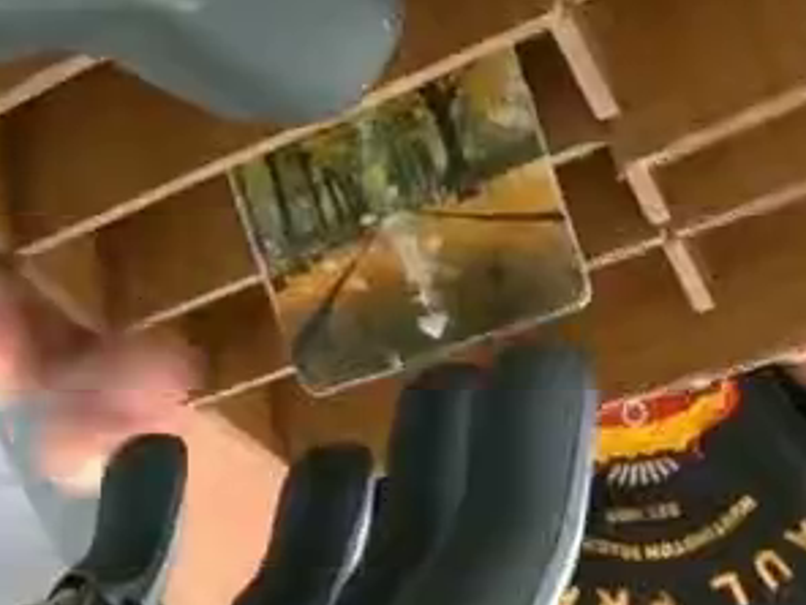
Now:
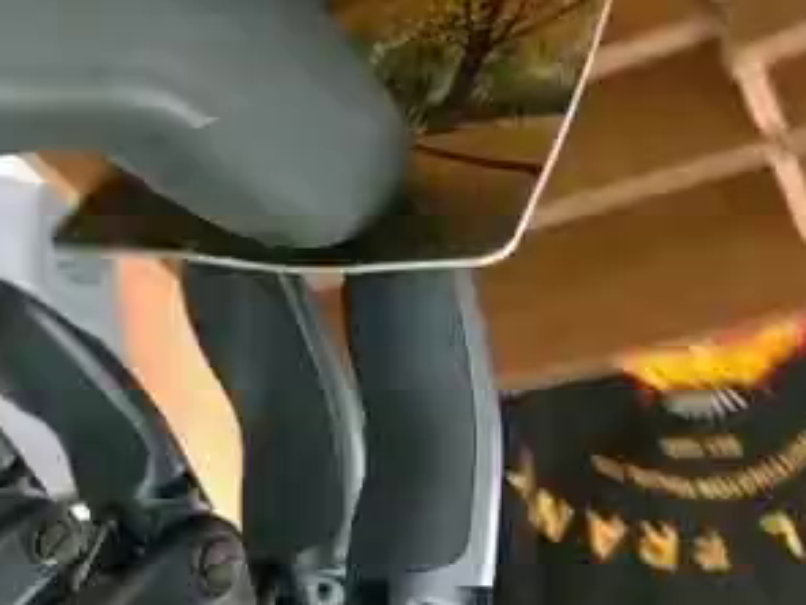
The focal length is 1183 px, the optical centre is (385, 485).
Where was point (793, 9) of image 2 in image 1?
[668, 129]
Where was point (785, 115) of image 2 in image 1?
[668, 207]
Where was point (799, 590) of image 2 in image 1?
out of view
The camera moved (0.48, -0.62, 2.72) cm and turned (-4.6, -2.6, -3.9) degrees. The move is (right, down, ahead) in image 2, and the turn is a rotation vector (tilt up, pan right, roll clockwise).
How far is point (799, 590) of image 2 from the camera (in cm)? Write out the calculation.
Same point in image 1: out of view, so can't triangulate
Depth: about 70.9 cm
